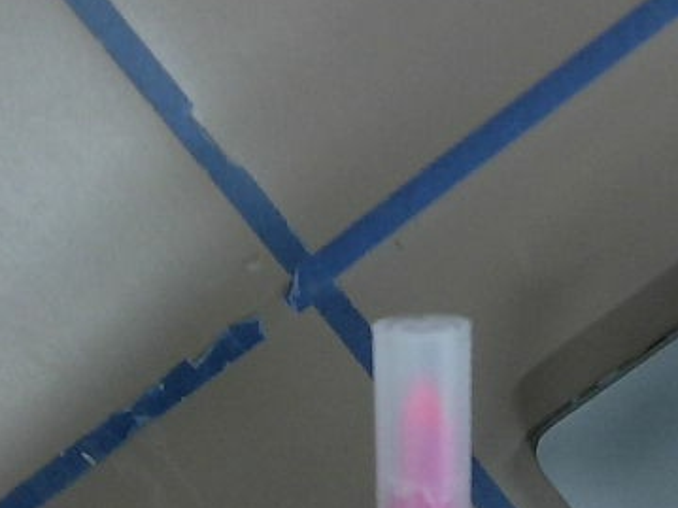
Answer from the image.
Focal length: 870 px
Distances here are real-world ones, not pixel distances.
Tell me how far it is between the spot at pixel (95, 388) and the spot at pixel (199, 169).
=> about 0.075 m
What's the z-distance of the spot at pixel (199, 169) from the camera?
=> about 0.260 m
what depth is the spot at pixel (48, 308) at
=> about 0.266 m
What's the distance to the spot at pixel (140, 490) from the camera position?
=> about 0.272 m
